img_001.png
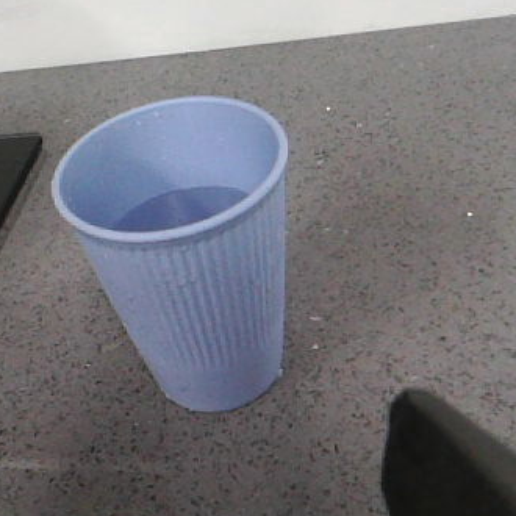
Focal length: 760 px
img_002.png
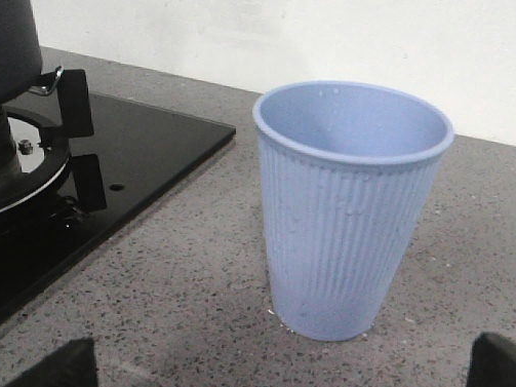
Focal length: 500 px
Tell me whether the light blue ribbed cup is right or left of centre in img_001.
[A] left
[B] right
A
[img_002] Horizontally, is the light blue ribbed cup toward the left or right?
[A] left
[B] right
B
